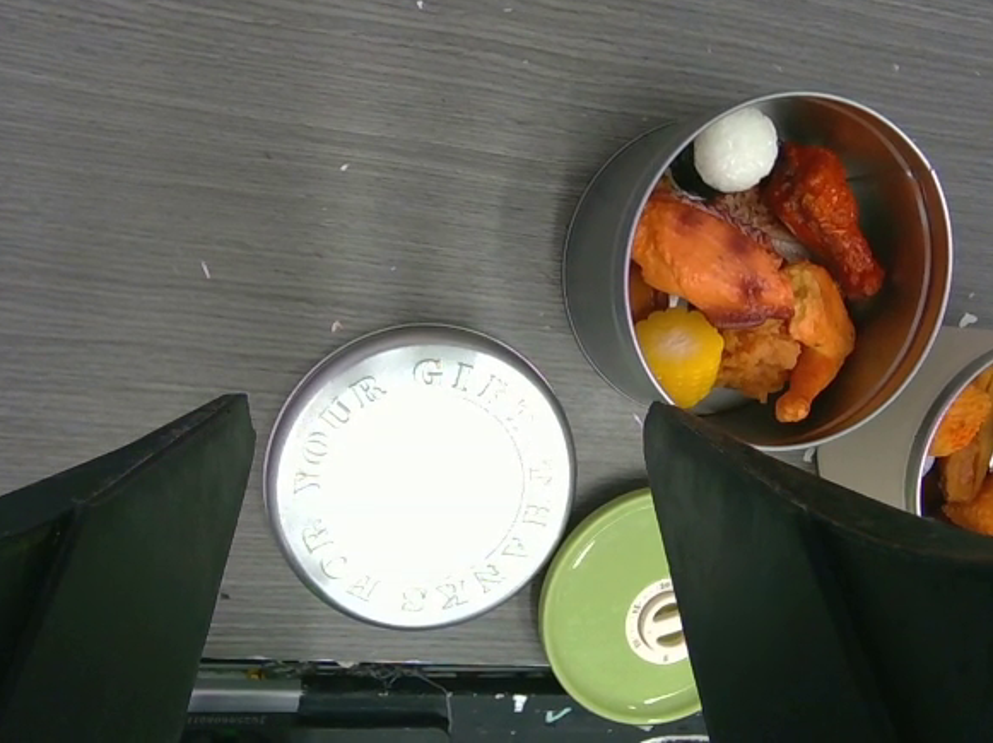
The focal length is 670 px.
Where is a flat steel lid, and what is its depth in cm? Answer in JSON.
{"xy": [419, 473], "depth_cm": 27.9}
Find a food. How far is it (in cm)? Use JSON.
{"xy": [713, 265], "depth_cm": 25.4}
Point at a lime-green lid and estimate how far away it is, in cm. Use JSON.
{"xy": [628, 608], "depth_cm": 30.9}
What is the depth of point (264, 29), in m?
0.259
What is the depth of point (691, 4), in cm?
28.9
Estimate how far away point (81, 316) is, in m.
0.261
